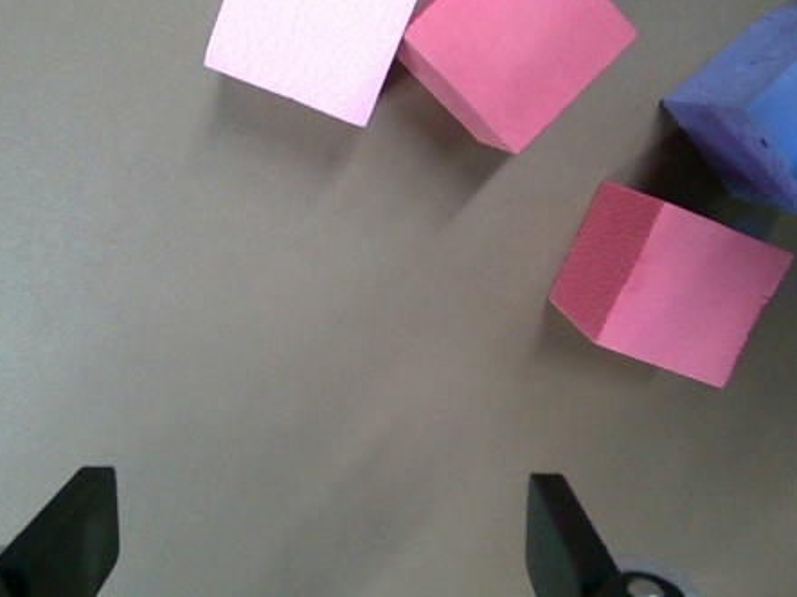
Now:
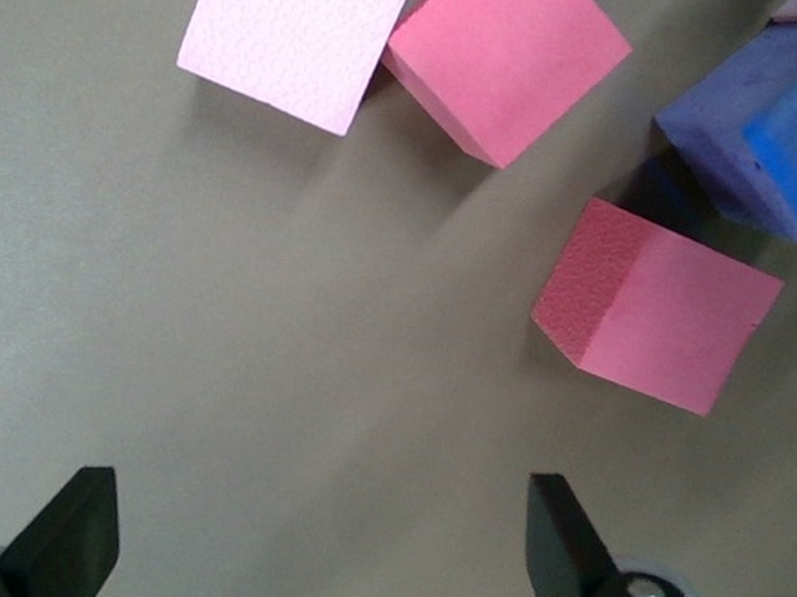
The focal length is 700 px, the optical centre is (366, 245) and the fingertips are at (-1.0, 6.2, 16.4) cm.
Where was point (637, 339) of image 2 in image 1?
[652, 314]
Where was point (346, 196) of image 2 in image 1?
[366, 188]
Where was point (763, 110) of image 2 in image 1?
[767, 88]
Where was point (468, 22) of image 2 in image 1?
[479, 13]
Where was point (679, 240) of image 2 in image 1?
[689, 216]
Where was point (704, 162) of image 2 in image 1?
[712, 143]
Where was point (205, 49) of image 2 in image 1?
[231, 48]
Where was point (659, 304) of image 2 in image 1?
[673, 280]
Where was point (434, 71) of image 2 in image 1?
[448, 61]
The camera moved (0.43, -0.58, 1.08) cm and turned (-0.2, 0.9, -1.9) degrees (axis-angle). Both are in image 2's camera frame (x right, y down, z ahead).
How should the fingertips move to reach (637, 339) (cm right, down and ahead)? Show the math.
Match in image 1: (652, 314)
Lens distortion: small
Without the rotation = (652, 314) rotated by (0.2, -0.9, 1.9) degrees = (637, 320)
Shift in y = 320 - 339 = -19 px
Pixels from centre = 320 - 245 = 75 px
Depth = (focal length * move down - pixels from centre * move ahead) / shift = (700 * (-0.58) - 75 * 1.08) / (-19) = (-406 - 81) / (-19) = -487 / (-19) = 25.6 cm
Right of the camera = (x - centre x) * depth / focal length = (637 - 366) * 25.6 / 700 = 9.9 cm
Down from the camera = (y - centre y) * depth / focal length = (339 - 245) * 25.6 / 700 = 3.4 cm
Offset = (right, down, depth) - fingertips = (9.9, 3.4, 25.6) - (-1.0, 6.2, 16.4) = (10.9, -2.8, 9.2) cm
Between the fingers? no
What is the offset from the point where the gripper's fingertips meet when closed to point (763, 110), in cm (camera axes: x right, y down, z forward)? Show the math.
Match in image 1: (767, 88)
Lens distortion: small
Without the rotation = (767, 88) rotated by (0.2, -0.9, 1.9) degrees = (758, 100)
Shift in y = 100 - 110 = -10 px
Pixels from centre = 100 - 245 = -145 px
Depth = (focal length * move down - pixels from centre * move ahead) / shift = (700 * (-0.58) - (-145) * 1.08) / (-10) = (-406 - (-156.6)) / (-10) = -249.4 / (-10) = 24.9 cm
Right of the camera ≈ 14.3 cm
Down from the camera ≈ -4.8 cm
Offset = (right, down, depth) - fingertips = (14.3, -4.8, 24.9) - (-1.0, 6.2, 16.4) = (15.3, -11.0, 8.5) cm
Between the fingers? no
